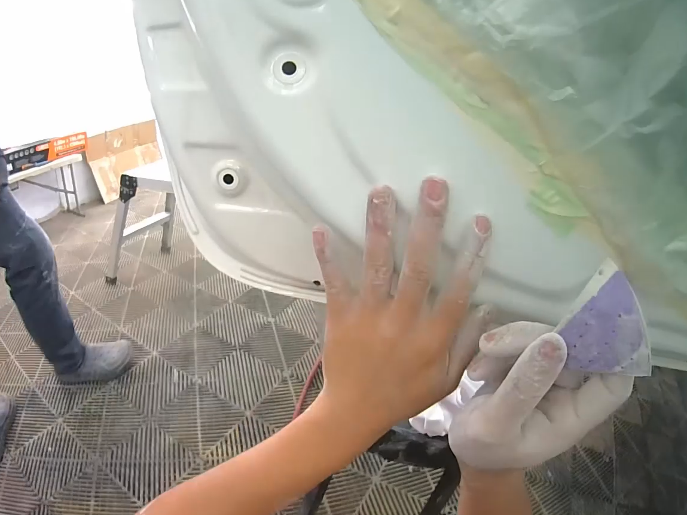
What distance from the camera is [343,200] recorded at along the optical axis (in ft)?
0.690

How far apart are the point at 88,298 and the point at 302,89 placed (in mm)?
1569

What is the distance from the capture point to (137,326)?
119.4 centimetres

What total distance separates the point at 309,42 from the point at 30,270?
0.815 meters

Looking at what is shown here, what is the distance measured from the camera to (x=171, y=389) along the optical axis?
37.74 inches

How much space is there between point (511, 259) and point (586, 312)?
7.5 cm

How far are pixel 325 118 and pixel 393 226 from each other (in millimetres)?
71

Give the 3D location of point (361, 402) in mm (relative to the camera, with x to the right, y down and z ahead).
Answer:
(15, 95, 230)

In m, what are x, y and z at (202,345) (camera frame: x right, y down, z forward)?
(-0.481, 0.306, 1.170)

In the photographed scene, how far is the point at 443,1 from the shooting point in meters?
0.144

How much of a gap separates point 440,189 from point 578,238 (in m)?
0.101

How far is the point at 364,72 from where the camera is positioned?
17.6 cm

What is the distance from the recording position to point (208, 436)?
838 mm

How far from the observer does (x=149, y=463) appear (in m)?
0.717

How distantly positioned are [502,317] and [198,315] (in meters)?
1.293

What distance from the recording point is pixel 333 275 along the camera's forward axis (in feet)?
0.740

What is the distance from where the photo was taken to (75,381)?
0.867 m

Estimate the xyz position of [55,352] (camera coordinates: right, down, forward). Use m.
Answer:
(-0.780, 0.258, 0.750)
